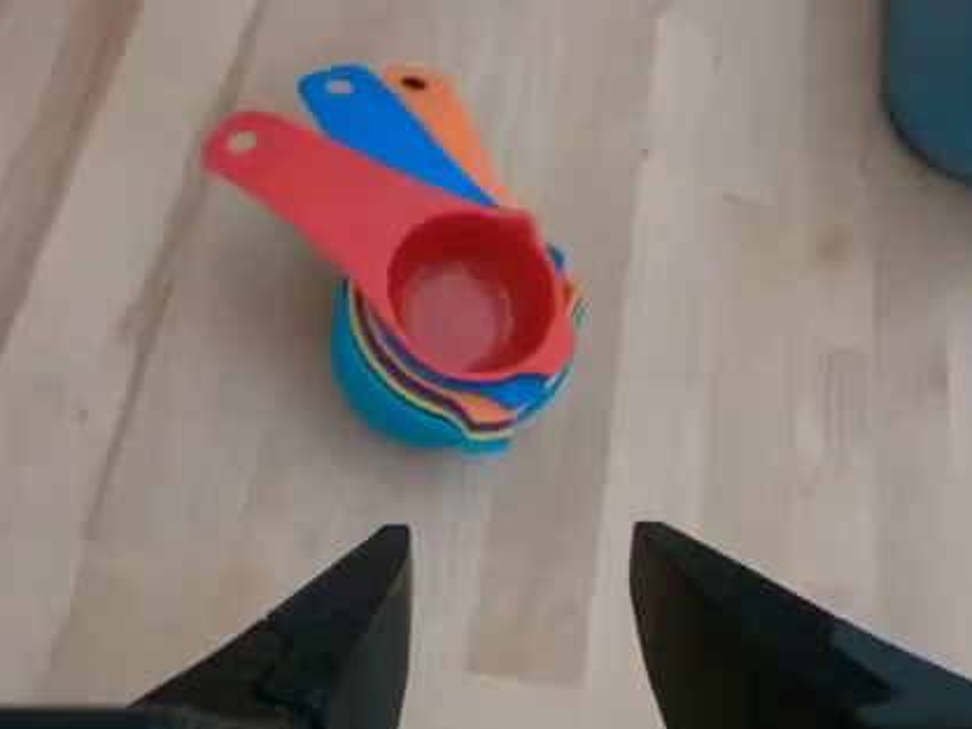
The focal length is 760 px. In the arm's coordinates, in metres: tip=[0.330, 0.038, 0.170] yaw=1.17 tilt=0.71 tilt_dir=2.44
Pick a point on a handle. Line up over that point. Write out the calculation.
Handle: pixel (353, 201)
Where the gripper would land: (356, 619)
Error right in the image ≈ -0.016 m
Error up in the image ≈ 0.126 m
Image right, in the arm's axes = (cos(yaw), sin(yaw)) = (cos(1.17), sin(1.17)) = (0.390, 0.921)
Image up, in the arm's axes = (-sin(yaw), cos(yaw)) = (-0.921, 0.390)
Move = error right · image right + error up · image up = -0.016 · (0.390, 0.921) + 0.126 · (-0.921, 0.390) = (-0.122, 0.034) m
New position = tip + move = (0.330, 0.038) + (-0.122, 0.034) = (0.208, 0.072) m
Length of the move = √((-0.122)² + 0.034²) = 0.127 m
Already lined up (within 0.02 m)? 0.127 ≥ 0.02, so no
